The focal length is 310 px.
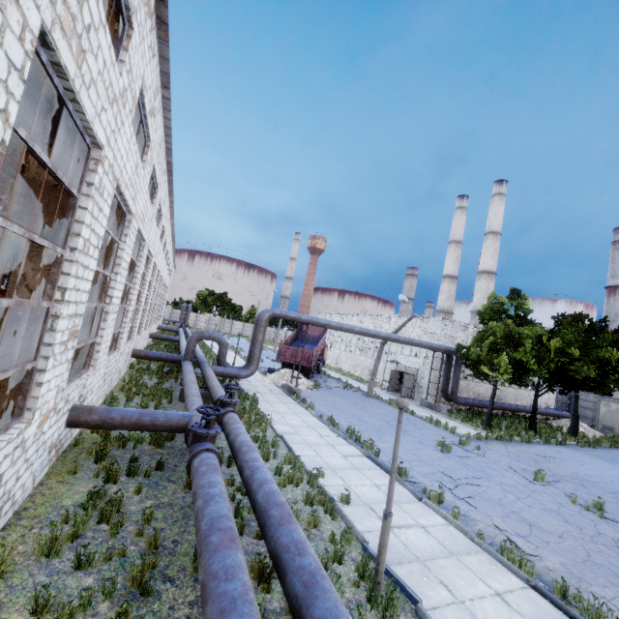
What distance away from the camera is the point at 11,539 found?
5.09 meters

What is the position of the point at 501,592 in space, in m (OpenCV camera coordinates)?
(3.76, 5.54, 6.06)

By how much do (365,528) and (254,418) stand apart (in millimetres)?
6924

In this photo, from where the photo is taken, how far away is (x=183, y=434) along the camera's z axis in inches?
419

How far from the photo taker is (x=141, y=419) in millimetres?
8398

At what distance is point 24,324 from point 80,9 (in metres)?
5.33

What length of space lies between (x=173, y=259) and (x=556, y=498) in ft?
154

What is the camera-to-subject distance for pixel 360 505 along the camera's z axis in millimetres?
8281

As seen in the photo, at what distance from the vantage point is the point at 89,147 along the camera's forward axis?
5.73 m

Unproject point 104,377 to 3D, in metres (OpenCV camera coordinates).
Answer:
(-7.75, 2.58, 11.72)

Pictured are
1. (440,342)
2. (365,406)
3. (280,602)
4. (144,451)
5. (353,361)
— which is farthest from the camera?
(353,361)

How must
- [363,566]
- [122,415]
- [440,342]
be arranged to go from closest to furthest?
[363,566]
[122,415]
[440,342]

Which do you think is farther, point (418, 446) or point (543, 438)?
point (543, 438)

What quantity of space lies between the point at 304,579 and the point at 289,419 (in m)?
11.3

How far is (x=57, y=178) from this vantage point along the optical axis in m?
4.84

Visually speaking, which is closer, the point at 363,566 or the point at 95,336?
the point at 363,566

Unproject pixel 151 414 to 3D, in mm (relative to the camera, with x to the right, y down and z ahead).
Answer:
(-4379, 2906, 8570)

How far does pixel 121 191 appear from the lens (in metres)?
8.02

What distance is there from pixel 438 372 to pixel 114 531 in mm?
26789

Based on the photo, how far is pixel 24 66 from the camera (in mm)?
3156

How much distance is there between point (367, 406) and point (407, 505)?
12.9m

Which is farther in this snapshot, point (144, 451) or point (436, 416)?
point (436, 416)

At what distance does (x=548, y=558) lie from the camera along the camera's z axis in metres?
7.52
